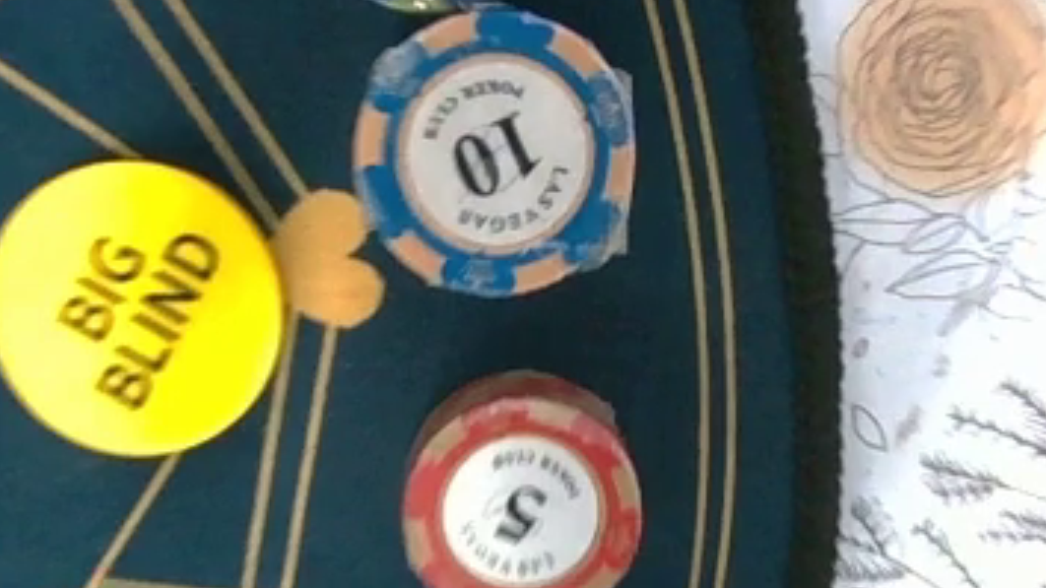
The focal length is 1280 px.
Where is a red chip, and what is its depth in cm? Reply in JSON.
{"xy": [521, 491], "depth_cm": 21.3}
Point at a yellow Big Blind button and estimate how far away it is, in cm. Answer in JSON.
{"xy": [137, 314], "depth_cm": 21.7}
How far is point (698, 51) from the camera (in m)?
0.210
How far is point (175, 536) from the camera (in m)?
0.233
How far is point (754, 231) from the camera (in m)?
0.218
